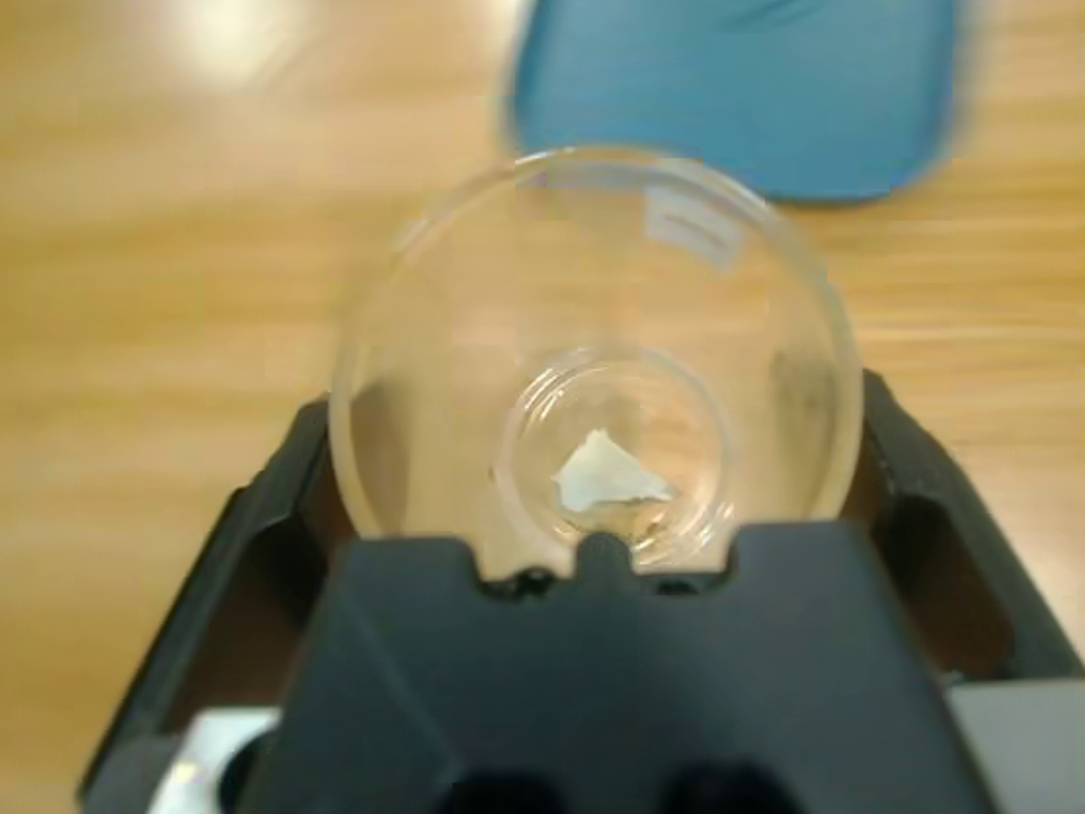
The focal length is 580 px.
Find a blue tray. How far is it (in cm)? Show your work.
Pixel: (765, 43)
Endpoints: (520, 54), (953, 54)
Span in pixels = 953 - 520 = 433 px
True span ≈ 16.6 cm
Distance from the camera = focal length * true span / span in pixels = 580 * 16.6 / 433 = 22.2 cm
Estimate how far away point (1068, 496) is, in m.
0.191
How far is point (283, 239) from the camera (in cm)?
25.0
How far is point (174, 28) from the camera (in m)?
0.275
